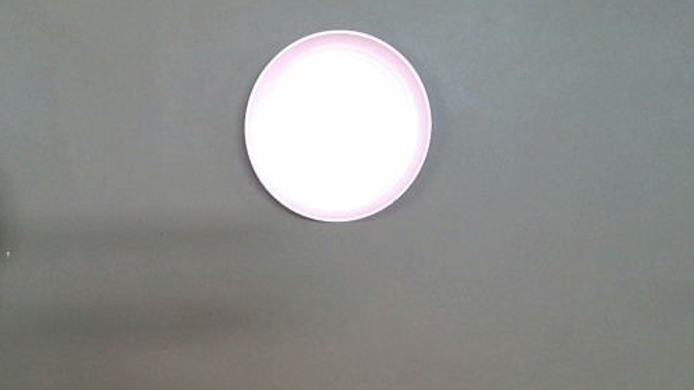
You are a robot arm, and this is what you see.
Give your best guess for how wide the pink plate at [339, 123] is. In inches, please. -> 7.7 inches
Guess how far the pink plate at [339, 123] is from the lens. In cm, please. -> 57.5 centimeters
